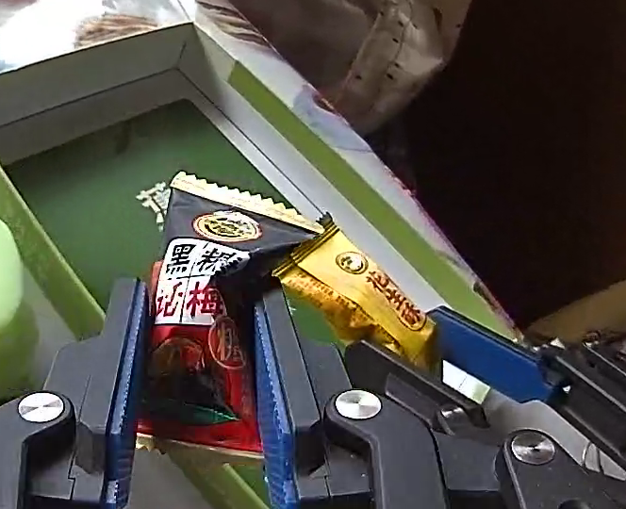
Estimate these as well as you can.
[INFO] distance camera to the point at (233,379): 4 inches.
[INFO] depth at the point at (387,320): 8 inches.
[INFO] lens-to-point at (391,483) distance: 3 inches.
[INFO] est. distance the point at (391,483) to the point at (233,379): 2 inches.
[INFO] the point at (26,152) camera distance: 9 inches.
